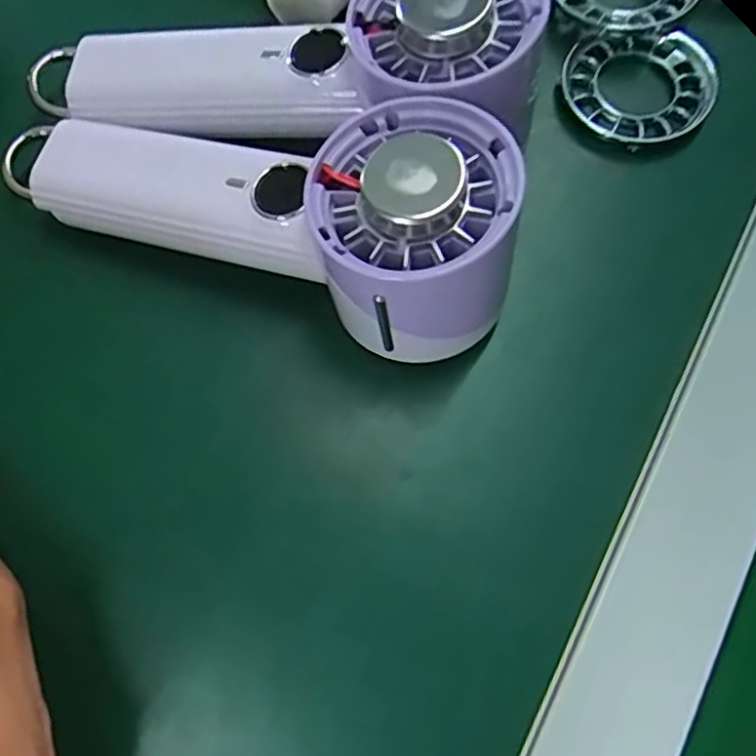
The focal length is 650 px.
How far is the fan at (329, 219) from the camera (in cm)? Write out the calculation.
Endpoints: (3, 176), (523, 176)
True size: about 19.1 cm
Apparent size = 523 - 3 = 520 px
Distance = focal length * true size / apparent size = 650 * 19.1 / 520 = 23.9 cm
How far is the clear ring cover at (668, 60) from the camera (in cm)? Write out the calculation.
Endpoints: (559, 86), (719, 86)
True size: about 6.7 cm
Apparent size = 719 - 559 = 160 px
Distance = focal length * true size / apparent size = 650 * 6.7 / 160 = 27.2 cm
